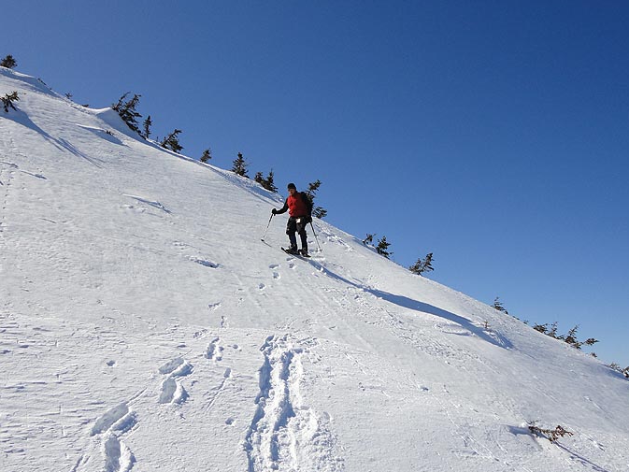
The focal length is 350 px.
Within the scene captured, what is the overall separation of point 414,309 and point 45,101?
15.6 metres

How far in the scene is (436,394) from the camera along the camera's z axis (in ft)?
16.0

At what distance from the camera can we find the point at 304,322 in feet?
19.9

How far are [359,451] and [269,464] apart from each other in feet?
2.98

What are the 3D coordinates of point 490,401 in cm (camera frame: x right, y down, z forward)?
(245, 231, 510)

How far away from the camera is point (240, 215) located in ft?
36.1

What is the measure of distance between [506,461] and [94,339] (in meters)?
4.82

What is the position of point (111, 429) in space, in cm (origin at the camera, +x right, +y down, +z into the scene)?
(-179, 170, 305)

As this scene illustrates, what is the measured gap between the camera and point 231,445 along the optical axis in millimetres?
3234

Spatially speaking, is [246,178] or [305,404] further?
[246,178]

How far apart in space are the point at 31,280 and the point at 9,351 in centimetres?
157

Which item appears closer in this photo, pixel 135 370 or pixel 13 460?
pixel 13 460

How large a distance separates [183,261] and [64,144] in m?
7.10

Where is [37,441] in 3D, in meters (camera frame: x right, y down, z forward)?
(-2.23, 1.65, 2.75)

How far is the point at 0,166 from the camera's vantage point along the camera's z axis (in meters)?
7.57

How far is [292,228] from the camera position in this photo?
9845 mm

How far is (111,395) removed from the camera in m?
3.35

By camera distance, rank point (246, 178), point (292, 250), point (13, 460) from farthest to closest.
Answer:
point (246, 178), point (292, 250), point (13, 460)

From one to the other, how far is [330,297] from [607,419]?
190 inches

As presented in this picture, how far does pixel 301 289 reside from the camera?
7475 mm

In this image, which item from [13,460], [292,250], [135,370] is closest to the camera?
[13,460]

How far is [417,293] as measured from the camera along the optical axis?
9.40 m

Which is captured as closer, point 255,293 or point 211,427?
point 211,427
